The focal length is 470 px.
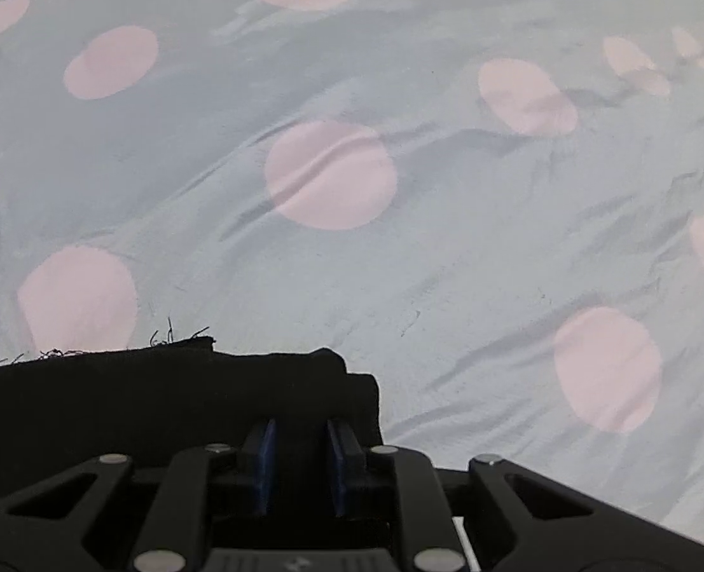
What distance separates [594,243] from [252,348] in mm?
190

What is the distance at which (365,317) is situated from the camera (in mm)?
217

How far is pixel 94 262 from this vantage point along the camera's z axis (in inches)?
8.60

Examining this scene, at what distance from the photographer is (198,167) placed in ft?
0.793

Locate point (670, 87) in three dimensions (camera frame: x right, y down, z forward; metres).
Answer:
(0.266, -0.167, 0.308)

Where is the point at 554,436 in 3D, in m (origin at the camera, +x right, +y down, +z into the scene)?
(0.097, 0.069, 0.204)

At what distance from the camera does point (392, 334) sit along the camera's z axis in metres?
0.216

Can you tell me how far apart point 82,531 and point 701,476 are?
0.287 metres

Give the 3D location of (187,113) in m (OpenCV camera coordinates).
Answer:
(-0.094, -0.102, 0.256)

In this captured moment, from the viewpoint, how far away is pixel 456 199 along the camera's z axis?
9.60 inches

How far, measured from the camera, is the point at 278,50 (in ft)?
0.911

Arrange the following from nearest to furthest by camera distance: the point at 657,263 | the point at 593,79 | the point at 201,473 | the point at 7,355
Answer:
the point at 201,473
the point at 7,355
the point at 657,263
the point at 593,79

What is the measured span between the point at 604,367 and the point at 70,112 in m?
0.345

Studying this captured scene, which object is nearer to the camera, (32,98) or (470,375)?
(470,375)

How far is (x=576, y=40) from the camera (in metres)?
0.310

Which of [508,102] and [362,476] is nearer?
[362,476]

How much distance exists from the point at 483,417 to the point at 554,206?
0.124 metres

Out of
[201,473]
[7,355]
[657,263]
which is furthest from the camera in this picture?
[657,263]

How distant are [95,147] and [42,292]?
0.303 ft

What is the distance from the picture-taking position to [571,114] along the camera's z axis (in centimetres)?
27.7

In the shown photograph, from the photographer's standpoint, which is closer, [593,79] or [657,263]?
[657,263]

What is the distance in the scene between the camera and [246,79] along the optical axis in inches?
10.49

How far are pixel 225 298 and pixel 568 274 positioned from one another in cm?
17.3
